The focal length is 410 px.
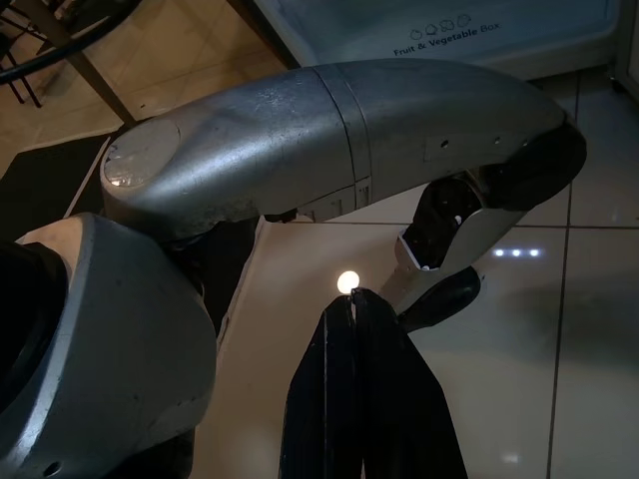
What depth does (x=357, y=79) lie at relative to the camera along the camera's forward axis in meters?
0.248

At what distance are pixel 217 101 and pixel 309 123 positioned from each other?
0.190 feet

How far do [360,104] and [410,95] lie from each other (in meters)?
0.035

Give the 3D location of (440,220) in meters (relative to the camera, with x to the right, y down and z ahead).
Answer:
(0.131, -0.016, 0.439)

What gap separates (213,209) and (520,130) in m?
0.244

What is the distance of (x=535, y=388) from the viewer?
1.778 ft

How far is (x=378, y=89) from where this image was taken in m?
0.247

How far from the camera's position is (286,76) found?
0.249m

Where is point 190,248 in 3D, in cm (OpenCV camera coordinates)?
(-7.8, 0.8, 24.0)

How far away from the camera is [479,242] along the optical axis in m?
0.449

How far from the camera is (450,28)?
625 millimetres

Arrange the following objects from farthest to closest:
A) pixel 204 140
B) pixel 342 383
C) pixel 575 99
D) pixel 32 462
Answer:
pixel 575 99 > pixel 204 140 > pixel 32 462 > pixel 342 383

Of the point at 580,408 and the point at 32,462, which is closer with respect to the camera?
the point at 32,462

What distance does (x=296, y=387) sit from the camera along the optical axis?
0.076 meters

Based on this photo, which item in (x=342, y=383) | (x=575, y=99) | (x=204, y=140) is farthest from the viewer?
(x=575, y=99)

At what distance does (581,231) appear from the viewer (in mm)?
596

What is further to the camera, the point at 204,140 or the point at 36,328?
the point at 204,140

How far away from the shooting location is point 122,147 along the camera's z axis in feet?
0.771

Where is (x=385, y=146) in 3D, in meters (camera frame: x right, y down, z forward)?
(0.041, -0.056, 0.254)

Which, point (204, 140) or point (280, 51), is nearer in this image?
point (204, 140)

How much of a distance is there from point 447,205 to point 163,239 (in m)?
0.302

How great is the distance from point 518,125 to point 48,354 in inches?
12.88

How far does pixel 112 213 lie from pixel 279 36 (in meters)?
0.601
